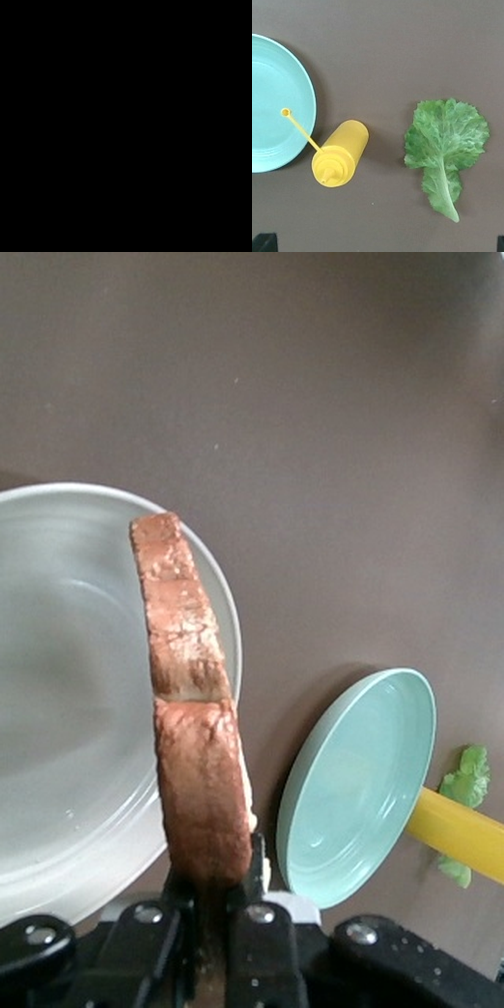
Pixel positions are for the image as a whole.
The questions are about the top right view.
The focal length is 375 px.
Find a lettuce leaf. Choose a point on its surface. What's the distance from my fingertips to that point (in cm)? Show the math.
Where the fingertips would meet: pixel (390, 244), depth ~ 16.4 cm
Lettuce leaf: pixel (444, 142), depth ~ 52.3 cm
Ahead = object depth - fingertip depth = 52.3 - 16.4 = 35.9 cm
Right of the fingertips ~ 5.1 cm
Down from the fingertips ~ -1.3 cm
Total distance = sqrt(ahead**2 + right**2 + down**2) = sqrt(35.9**2 + 5.1**2 + (-1.3)**2) = 36.3 cm
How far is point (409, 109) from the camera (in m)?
0.537
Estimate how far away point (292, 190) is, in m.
0.567
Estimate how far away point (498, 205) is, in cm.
55.6
